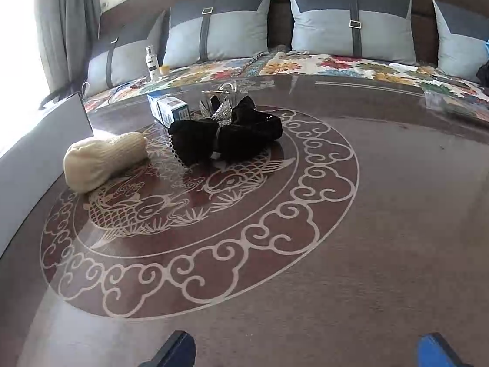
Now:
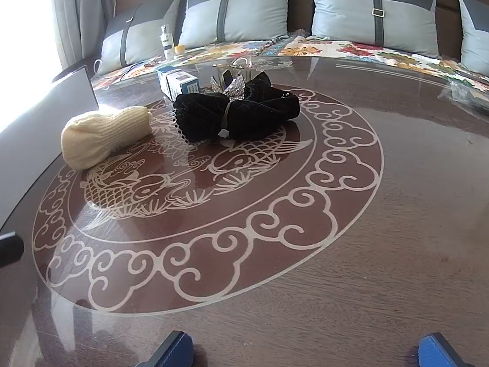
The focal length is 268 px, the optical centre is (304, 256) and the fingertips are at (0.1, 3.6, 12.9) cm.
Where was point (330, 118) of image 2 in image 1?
[310, 136]
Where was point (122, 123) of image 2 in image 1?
[121, 149]
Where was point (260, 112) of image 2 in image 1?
[247, 135]
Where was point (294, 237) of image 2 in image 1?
[283, 244]
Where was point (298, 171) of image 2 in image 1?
[283, 187]
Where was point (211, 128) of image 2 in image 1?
[204, 151]
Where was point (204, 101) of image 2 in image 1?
[196, 127]
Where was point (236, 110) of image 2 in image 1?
[225, 135]
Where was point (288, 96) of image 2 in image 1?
[272, 118]
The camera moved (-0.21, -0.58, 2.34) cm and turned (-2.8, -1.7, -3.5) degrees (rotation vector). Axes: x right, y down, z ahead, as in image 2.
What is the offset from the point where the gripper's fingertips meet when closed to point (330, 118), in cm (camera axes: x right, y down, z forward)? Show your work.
Same point in image 1: (310, 136)
Lens distortion: too large to triangulate
Depth by eye ~ 23.5 cm
Right of the camera ~ 2.5 cm
Down from the camera ~ -13.4 cm
Offset = (right, down, depth) - fingertips = (2.5, -13.4, 23.5) - (0.1, 3.6, 12.9) = (2.4, -17.0, 10.6) cm
Between the fingers? no
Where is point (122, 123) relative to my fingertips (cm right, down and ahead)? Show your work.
Same point in image 1: (121, 149)
Lens distortion: too large to triangulate
Depth by eye ~ 18.9 cm
Right of the camera ~ -17.4 cm
Down from the camera ~ -12.7 cm
Offset = (right, down, depth) - fingertips = (-17.4, -12.7, 18.9) - (0.1, 3.6, 12.9) = (-17.5, -16.3, 6.0) cm
Between the fingers? no
